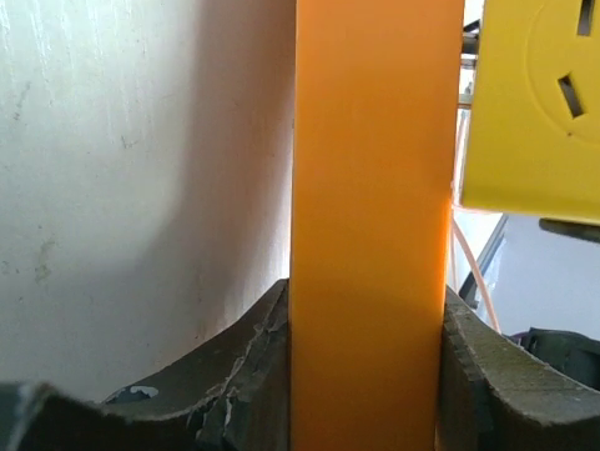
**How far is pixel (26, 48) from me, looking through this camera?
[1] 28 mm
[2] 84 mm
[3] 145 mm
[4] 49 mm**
2

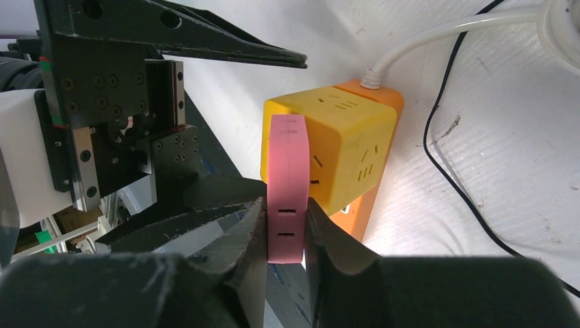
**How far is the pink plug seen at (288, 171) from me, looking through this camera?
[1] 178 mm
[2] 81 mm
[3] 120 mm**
3

